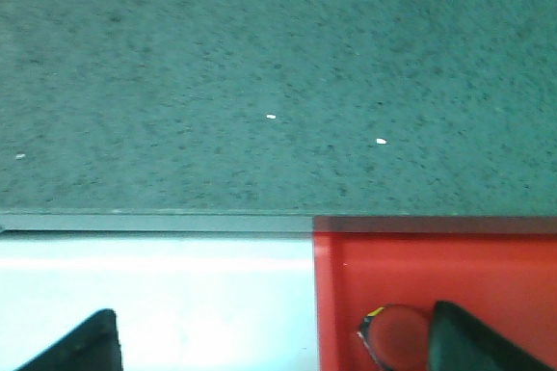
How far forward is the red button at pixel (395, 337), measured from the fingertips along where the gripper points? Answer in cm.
Still 13.9cm.
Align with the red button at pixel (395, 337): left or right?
Right, judging by the image.
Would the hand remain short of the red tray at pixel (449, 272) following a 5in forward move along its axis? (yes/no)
Yes
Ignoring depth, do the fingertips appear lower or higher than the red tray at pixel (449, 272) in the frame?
The fingertips are lower in the frame.
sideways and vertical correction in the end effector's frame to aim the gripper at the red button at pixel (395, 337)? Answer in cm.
Move the gripper 6.8cm to the right and 9.6cm down.
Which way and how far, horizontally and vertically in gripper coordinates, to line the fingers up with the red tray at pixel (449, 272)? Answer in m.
The alignment correction needed for the red tray at pixel (449, 272) in the end effector's frame is 0.130m to the right and 0.100m down.
